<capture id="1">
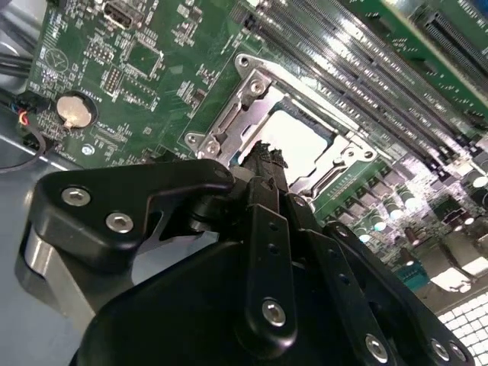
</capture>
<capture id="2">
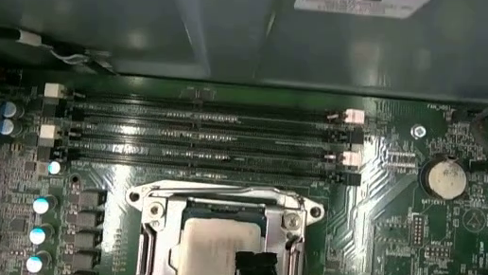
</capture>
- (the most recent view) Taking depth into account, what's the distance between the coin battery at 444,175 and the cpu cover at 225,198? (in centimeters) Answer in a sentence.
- The vector from the coin battery at 444,175 to the cpu cover at 225,198 has a length of 11 cm.
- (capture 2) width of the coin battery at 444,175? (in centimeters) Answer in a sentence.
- The true width of the coin battery at 444,175 is 2 cm.
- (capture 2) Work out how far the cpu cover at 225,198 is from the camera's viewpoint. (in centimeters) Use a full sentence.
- The distance between the camera and the cpu cover at 225,198 comes out to 19 cm.
